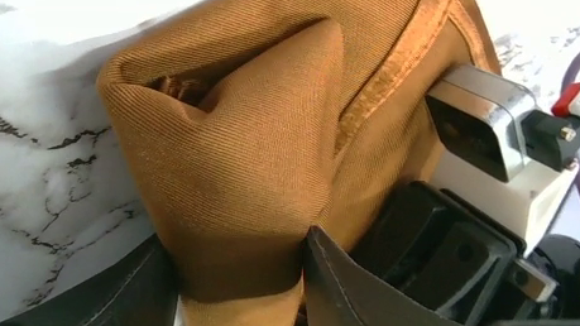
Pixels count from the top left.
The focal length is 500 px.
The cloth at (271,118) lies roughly 1.8 inches from the fingertips.
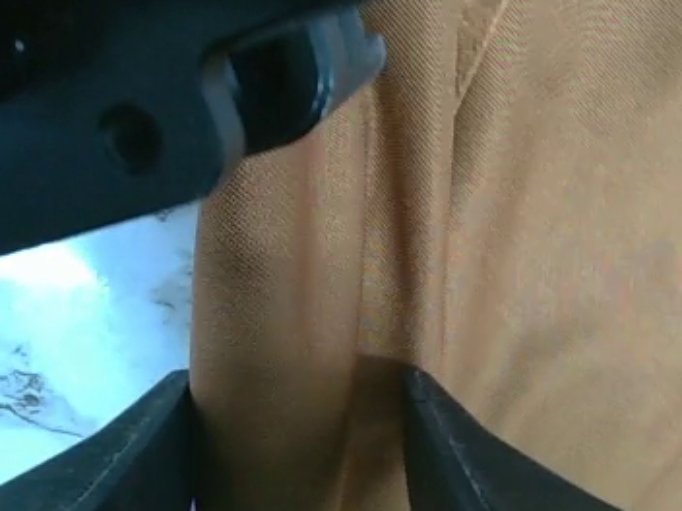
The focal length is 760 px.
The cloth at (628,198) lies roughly 3.1 inches from the fingertips.
